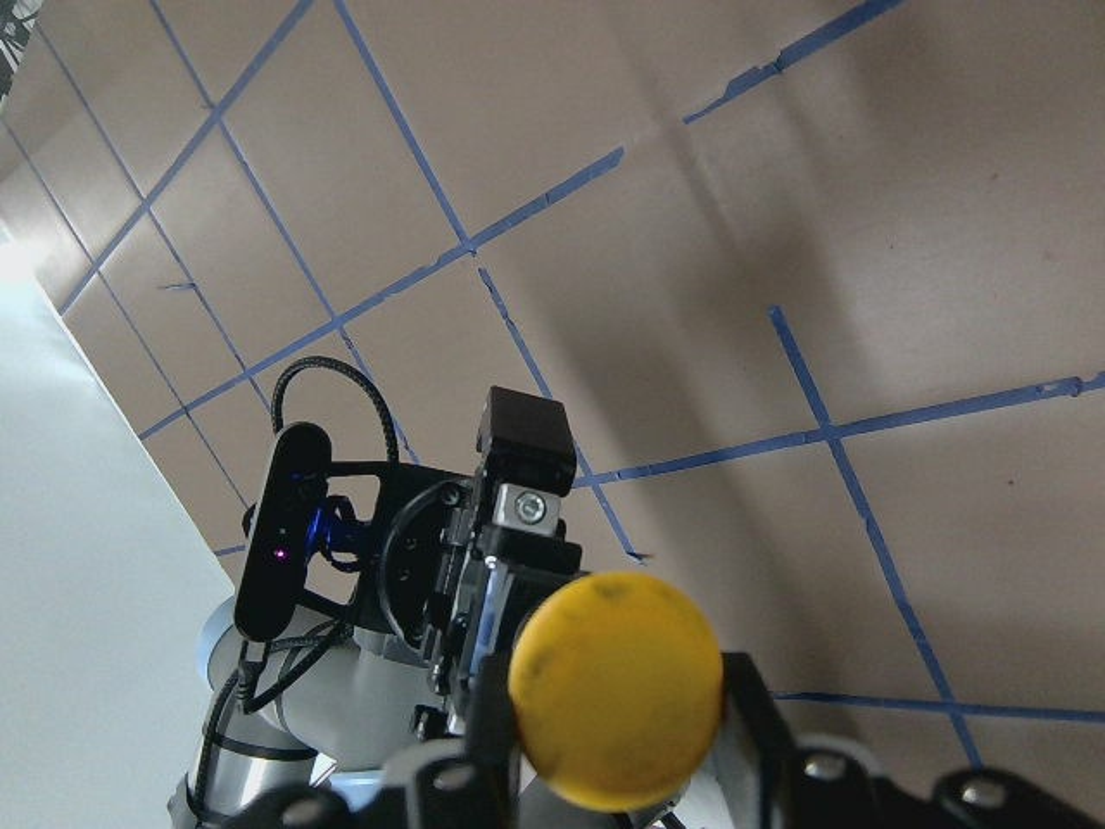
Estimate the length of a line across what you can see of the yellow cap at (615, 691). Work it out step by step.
Actual size: about 3.8 cm
Edges: (514, 716), (722, 666)
Size in pixels = sqrt((722 - 514)^2 + (716 - 666)^2) = 214 px
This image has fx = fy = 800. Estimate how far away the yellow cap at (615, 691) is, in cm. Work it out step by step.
Distance = focal length * actual size / size in pixels = 800 * 3.8 / 214 = 14.2 cm
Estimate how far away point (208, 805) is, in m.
0.473
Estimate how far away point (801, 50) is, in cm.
45.8
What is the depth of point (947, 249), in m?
0.464
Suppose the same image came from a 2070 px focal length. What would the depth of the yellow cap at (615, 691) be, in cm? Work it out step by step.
Distance = focal length * actual size / size in pixels = 2070 * 3.8 / 214 = 36.8 cm
